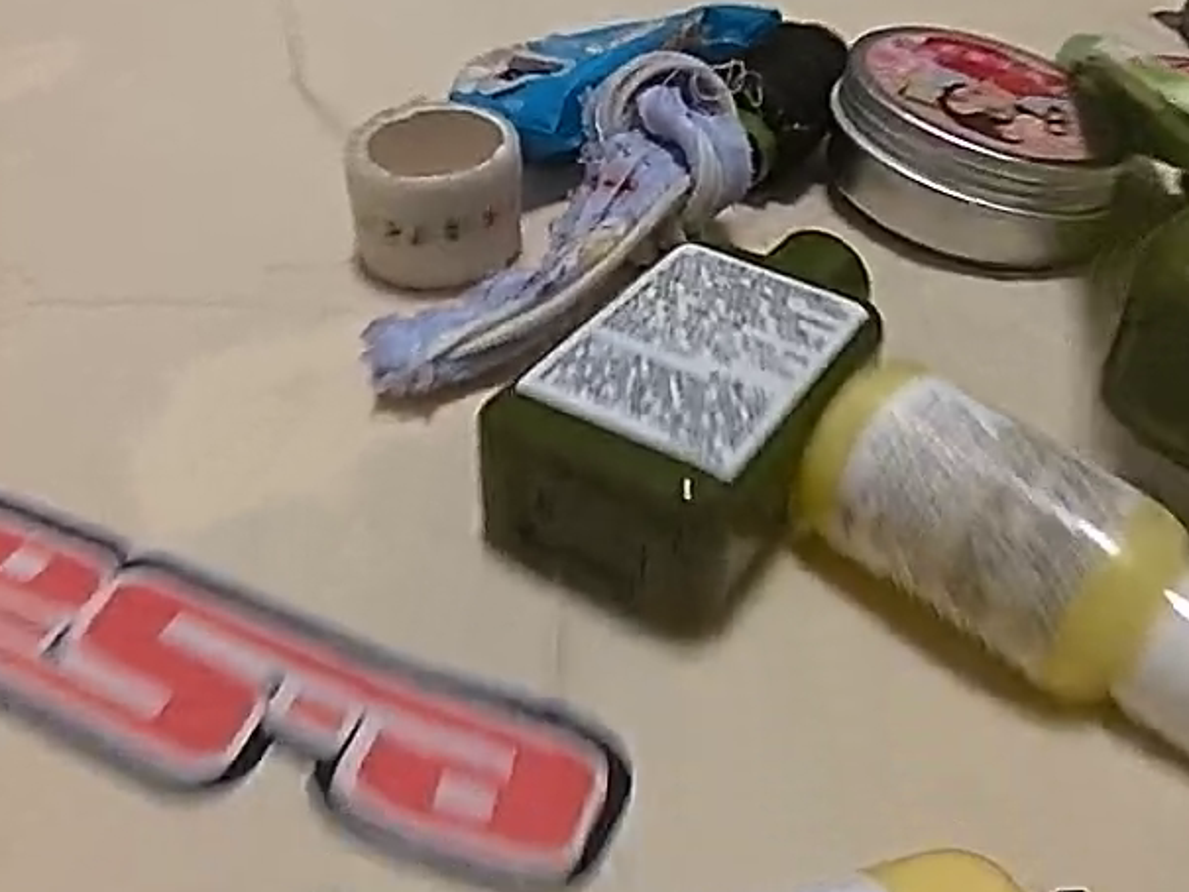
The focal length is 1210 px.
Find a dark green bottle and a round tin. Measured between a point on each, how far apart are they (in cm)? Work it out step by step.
Dark green bottle: pixel (641, 458), depth ≈ 16.2 cm
Round tin: pixel (969, 158), depth ≈ 22.8 cm
Gap in the image plane ≈ 9.4 cm
Depth gap = 22.8 - 16.2 = 6.6 cm
Straight-line distance = √(gap in the image plane² + depth gap²) = √(9.4² + 6.6²) = 11.5 cm
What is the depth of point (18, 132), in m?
0.277
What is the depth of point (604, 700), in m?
0.164
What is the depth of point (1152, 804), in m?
0.156
